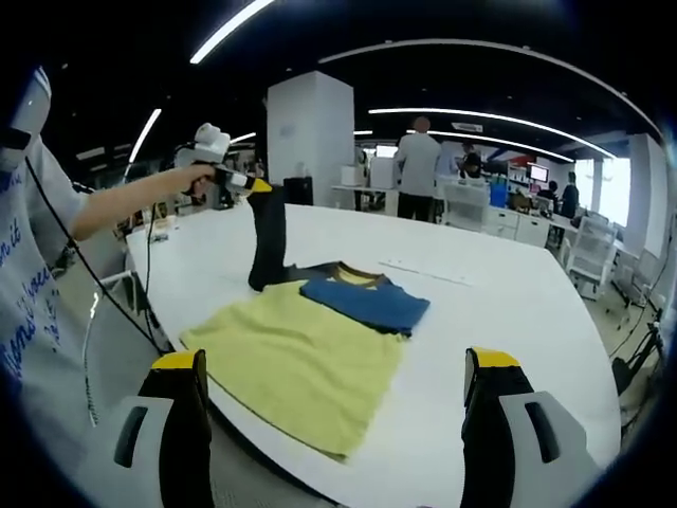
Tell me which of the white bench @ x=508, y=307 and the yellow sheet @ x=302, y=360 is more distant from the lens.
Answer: the white bench
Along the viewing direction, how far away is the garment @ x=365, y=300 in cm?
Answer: 48.3 cm
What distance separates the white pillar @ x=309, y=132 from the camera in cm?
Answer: 281.4 cm
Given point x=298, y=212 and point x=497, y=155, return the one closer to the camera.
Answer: point x=298, y=212
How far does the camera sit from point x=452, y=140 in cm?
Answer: 500.1 cm
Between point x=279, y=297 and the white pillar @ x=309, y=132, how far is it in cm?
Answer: 295.4 cm
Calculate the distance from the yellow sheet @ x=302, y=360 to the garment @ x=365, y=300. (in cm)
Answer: 20.7 cm
